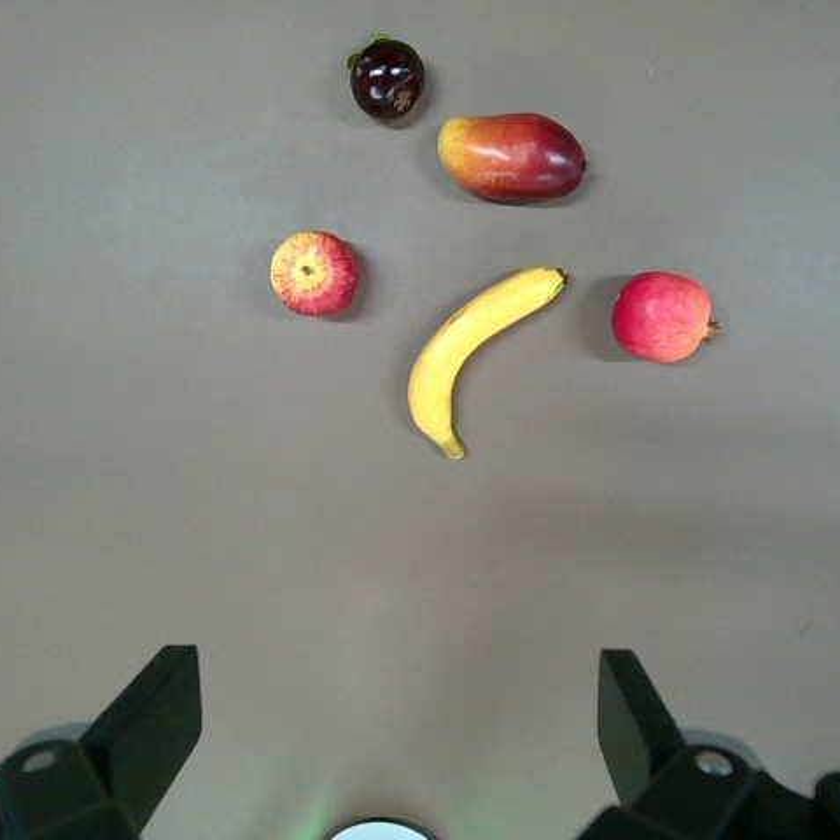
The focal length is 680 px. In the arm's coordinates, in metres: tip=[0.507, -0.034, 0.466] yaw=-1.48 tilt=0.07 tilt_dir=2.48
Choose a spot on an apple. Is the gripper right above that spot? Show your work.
Apple: at (314, 273)
Spot straight below the gripper: (452, 427)
Error right in the image: about -0.110 m
Error up in the image: about 0.136 m
Image right, in the arm's axes = (cos(yaw), sin(yaw)) = (cos(-1.48), sin(-1.48)) = (0.091, -0.996)
Image up, in the arm's axes = (-sin(yaw), cos(yaw)) = (0.996, 0.091)
Move = error right * image right + error up * image up = -0.110 * (0.091, -0.996) + 0.136 * (0.996, 0.091) = (0.125, 0.122) m
Goal = tip + move = (0.507, -0.034) + (0.125, 0.122) = (0.632, 0.088) m
Length of the move = sqrt(0.125^2 + 0.122^2) = 0.175 m
Lined up (within 0.02 m)? 0.175 >= 0.02, so no
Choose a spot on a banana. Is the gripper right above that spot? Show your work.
Banana: at (455, 342)
Spot straight below the gripper: (452, 427)
Error right in the image: about 0.005 m
Error up in the image: about 0.078 m
Image right, in the arm's axes = (cos(yaw), sin(yaw)) = (cos(-1.48), sin(-1.48)) = (0.091, -0.996)
Image up, in the arm's axes = (-sin(yaw), cos(yaw)) = (0.996, 0.091)
Move = error right * image right + error up * image up = 0.005 * (0.091, -0.996) + 0.078 * (0.996, 0.091) = (0.078, 0.002) m
Goal = tip + move = (0.507, -0.034) + (0.078, 0.002) = (0.585, -0.032) m
Length of the move = sqrt(0.078^2 + 0.002^2) = 0.078 m
Lined up (within 0.02 m)? 0.078 >= 0.02, so no
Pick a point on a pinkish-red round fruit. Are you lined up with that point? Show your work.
Pinkish-red round fruit: at (662, 315)
Spot straight below the gripper: (452, 427)
Error right in the image: about 0.170 m
Error up in the image: about 0.097 m
Image right, in the arm's axes = (cos(yaw), sin(yaw)) = (cos(-1.48), sin(-1.48)) = (0.091, -0.996)
Image up, in the arm's axes = (-sin(yaw), cos(yaw)) = (0.996, 0.091)
Move = error right * image right + error up * image up = 0.170 * (0.091, -0.996) + 0.097 * (0.996, 0.091) = (0.112, -0.160) m
Goal = tip + move = (0.507, -0.034) + (0.112, -0.160) = (0.619, -0.194) m
Length of the move = sqrt(0.112^2 + (-0.160)^2) = 0.195 m
Lined up (within 0.02 m)? 0.195 >= 0.02, so no
